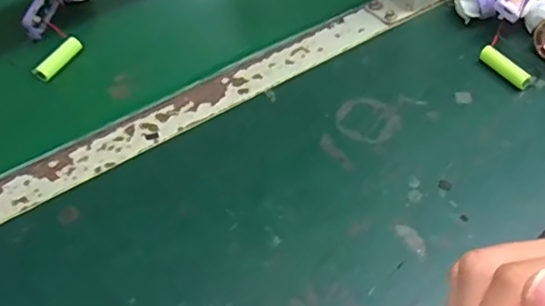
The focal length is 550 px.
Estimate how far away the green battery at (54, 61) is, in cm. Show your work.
Edges: (38, 78), (79, 40)
True size ≈ 5.3 cm
Size in the image = √((79 − 38)² + (78 − 40)²) = 56 px
Distance = focal length × true size / size in the image = 550 × 5.3 / 56 = 52.1 cm
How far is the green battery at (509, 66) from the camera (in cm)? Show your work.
Edges: (481, 50), (529, 85)
True size ≈ 5.3 cm
Size in the image = √((529 − 481)² + (85 − 50)²) = 59 px
Distance = focal length × true size / size in the image = 550 × 5.3 / 59 = 49.4 cm
